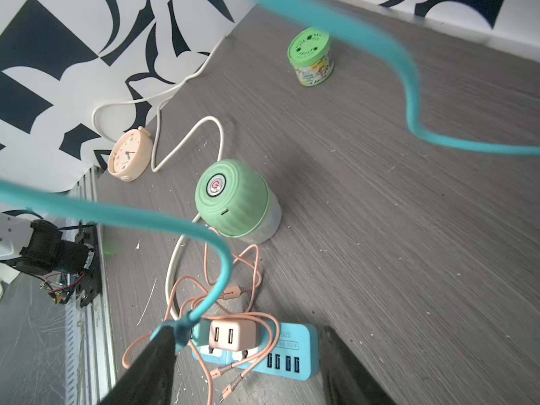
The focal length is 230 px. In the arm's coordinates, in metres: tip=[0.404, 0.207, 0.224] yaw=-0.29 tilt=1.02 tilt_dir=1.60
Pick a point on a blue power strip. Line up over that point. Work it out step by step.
Blue power strip: at (293, 360)
Where the gripper would land: (340, 335)
Offset right in the image ≈ -0.047 m
Offset up in the image ≈ -0.022 m
Image right, in the arm's axes = (cos(yaw), sin(yaw)) = (cos(-0.29), sin(-0.29)) = (0.958, -0.286)
Image up, in the arm's axes = (-sin(yaw), cos(yaw)) = (0.286, 0.958)
Move = offset right · image right + offset up · image up = -0.047 · (0.958, -0.286) + (-0.022) · (0.286, 0.958) = (-0.051, -0.008) m
New position = tip + move = (0.404, 0.207) + (-0.051, -0.008) = (0.353, 0.199) m
Distance to move = √((-0.051)² + (-0.008)²) = 0.052 m
Lined up before the move (within 0.02 m)? 0.052 ≥ 0.02, so no
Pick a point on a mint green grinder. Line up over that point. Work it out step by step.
Mint green grinder: at (238, 205)
Where the gripper would land: (340, 335)
Offset right in the image ≈ -0.076 m
Offset up in the image ≈ 0.119 m
Image right, in the arm's axes = (cos(yaw), sin(yaw)) = (cos(-0.29), sin(-0.29)) = (0.958, -0.286)
Image up, in the arm's axes = (-sin(yaw), cos(yaw)) = (0.286, 0.958)
Move = offset right · image right + offset up · image up = -0.076 · (0.958, -0.286) + 0.119 · (0.286, 0.958) = (-0.039, 0.136) m
New position = tip + move = (0.404, 0.207) + (-0.039, 0.136) = (0.365, 0.343) m
Distance to move = √((-0.039)² + 0.136²) = 0.141 m
Lined up before the move (within 0.02 m)? 0.141 ≥ 0.02, so no
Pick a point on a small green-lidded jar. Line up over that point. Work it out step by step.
Small green-lidded jar: at (308, 52)
Where the gripper would land: (340, 335)
Offset right in the image ≈ 0.019 m (measured parallel to the ground, though from here the point appears left of the landing spot)
Offset up in the image ≈ 0.366 m
Image right, in the arm's axes = (cos(yaw), sin(yaw)) = (cos(-0.29), sin(-0.29)) = (0.958, -0.286)
Image up, in the arm's axes = (-sin(yaw), cos(yaw)) = (0.286, 0.958)
Move = offset right · image right + offset up · image up = 0.019 · (0.958, -0.286) + 0.366 · (0.286, 0.958) = (0.123, 0.345) m
New position = tip + move = (0.404, 0.207) + (0.123, 0.345) = (0.527, 0.552) m
Distance to move = √(0.123² + 0.345²) = 0.366 m
Lined up before the move (within 0.02 m)? 0.366 ≥ 0.02, so no
